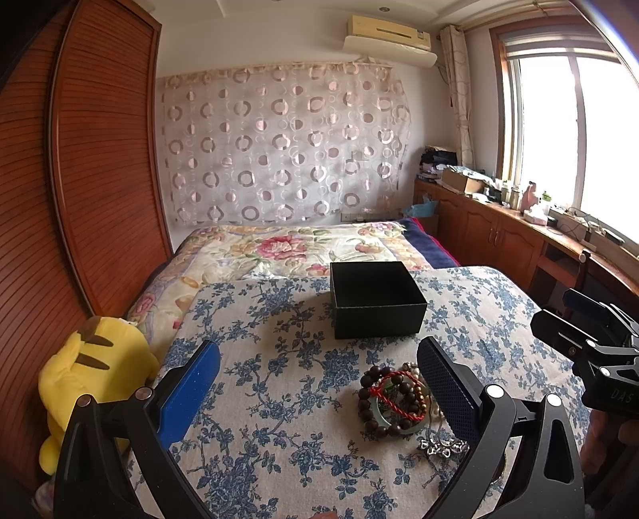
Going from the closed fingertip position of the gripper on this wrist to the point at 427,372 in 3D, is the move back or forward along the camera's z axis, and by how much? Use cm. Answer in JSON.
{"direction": "back", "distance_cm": 3.3}

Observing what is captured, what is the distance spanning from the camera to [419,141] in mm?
1993

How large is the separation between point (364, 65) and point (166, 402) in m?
2.450

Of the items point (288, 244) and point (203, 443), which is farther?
point (288, 244)

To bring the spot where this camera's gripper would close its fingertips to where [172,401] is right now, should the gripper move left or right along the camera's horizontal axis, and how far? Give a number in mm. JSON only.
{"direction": "left", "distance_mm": 50}

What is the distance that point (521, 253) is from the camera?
1075 mm

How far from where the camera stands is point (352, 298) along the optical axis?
0.413 m

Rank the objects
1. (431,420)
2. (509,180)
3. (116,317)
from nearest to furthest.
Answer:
(431,420)
(116,317)
(509,180)

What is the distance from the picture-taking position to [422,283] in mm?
449

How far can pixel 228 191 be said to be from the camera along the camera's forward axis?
1.982m

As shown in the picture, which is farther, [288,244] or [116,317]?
[288,244]

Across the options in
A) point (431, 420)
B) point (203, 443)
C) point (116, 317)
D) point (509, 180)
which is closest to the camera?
point (203, 443)

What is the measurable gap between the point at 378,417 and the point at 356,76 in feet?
7.713

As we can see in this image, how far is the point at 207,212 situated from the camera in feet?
6.687

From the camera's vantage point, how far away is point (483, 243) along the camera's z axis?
1406mm

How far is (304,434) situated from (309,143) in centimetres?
211.4

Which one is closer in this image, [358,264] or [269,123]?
[358,264]

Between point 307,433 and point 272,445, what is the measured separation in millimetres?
38

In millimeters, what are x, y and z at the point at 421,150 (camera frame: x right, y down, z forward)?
(1004, -1181, 2043)

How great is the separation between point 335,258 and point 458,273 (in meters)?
0.742

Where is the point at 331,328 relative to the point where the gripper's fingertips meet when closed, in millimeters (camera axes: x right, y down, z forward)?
(18, 48, 221)

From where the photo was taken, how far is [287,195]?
2093 millimetres

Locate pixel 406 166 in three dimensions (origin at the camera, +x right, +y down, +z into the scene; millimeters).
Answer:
(840, -1006, 2100)

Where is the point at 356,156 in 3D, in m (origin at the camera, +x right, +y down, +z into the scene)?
(0.329, -1.023, 2.005)

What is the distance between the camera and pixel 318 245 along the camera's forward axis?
130.5 centimetres

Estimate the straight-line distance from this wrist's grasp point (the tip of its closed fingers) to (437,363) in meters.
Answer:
0.065

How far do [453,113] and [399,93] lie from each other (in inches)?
21.83
